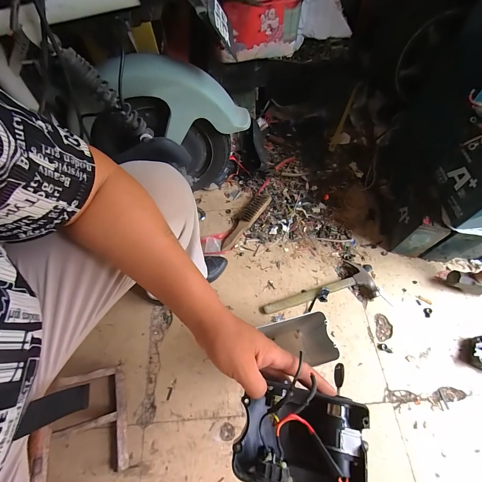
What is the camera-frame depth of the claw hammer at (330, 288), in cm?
73.6
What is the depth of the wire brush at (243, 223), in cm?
83.7
